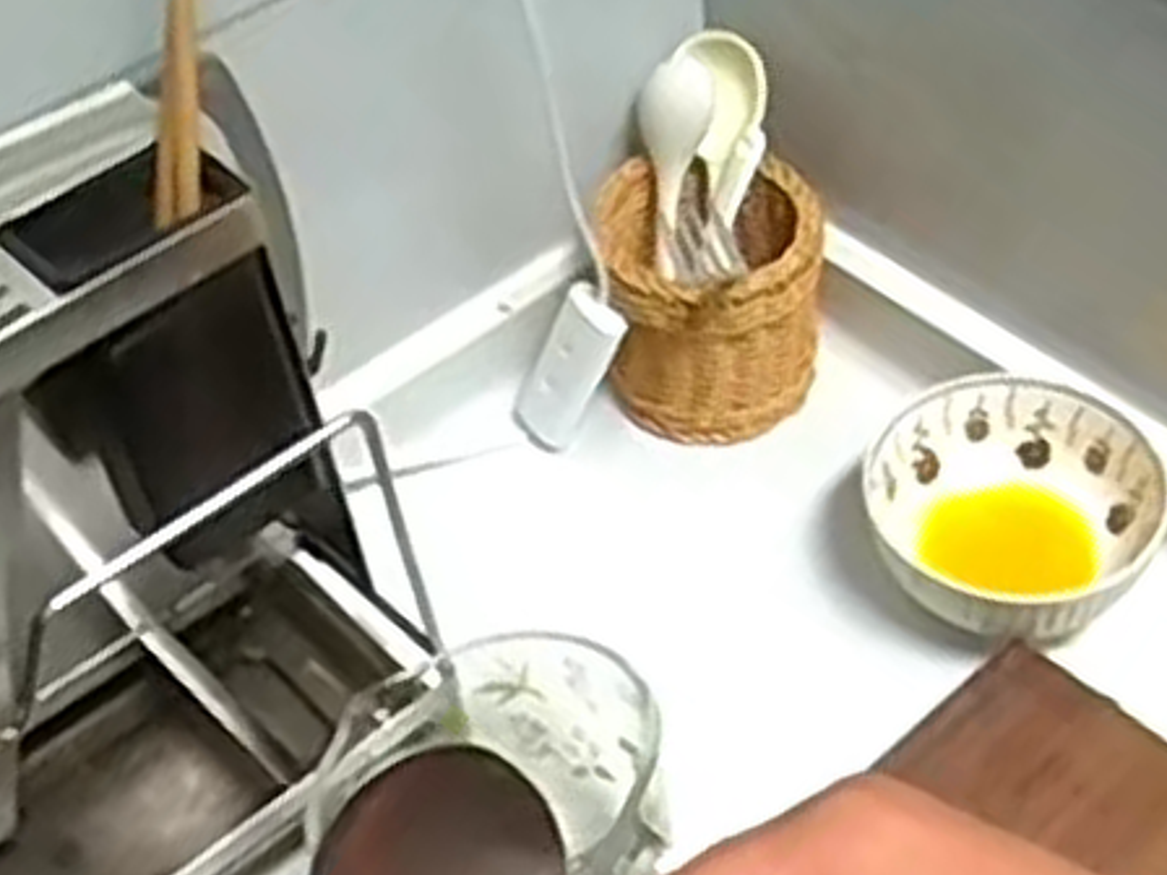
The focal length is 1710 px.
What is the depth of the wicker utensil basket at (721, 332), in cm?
75.4
